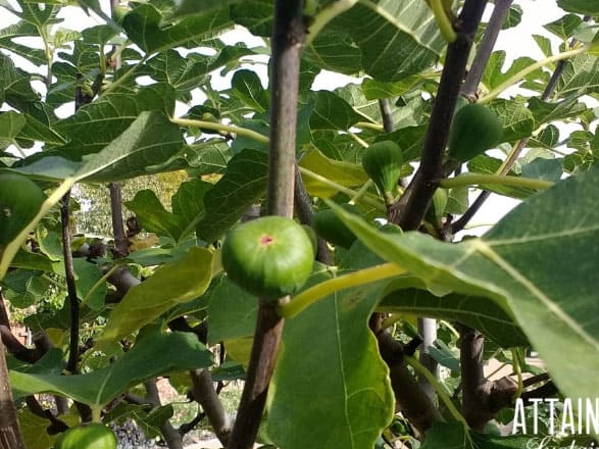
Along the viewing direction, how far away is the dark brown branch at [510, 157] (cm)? About 94.7cm
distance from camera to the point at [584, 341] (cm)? About 40.4cm
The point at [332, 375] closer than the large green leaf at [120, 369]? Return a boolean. True
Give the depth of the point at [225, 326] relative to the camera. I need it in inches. About 24.1in
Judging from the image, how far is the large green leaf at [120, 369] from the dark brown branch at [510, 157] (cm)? About 46.3cm
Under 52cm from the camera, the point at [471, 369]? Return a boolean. False
